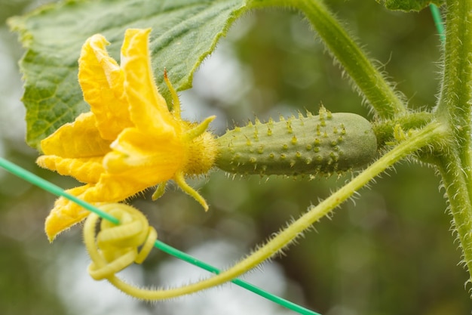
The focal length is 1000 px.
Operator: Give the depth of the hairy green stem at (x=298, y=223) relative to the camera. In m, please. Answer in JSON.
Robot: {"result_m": 0.192}
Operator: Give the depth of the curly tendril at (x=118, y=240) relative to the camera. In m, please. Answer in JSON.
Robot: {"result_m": 0.180}
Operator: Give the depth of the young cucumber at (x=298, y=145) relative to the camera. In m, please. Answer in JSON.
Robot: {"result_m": 0.206}
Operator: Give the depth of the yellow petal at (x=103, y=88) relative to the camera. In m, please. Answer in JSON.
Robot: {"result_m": 0.196}
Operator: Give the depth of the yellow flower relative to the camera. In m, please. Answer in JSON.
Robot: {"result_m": 0.187}
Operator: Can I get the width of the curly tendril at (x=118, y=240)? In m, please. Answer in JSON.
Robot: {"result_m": 0.014}
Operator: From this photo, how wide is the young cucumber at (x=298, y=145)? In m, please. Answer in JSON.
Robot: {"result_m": 0.012}
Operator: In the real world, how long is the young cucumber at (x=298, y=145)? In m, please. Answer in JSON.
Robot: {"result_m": 0.032}
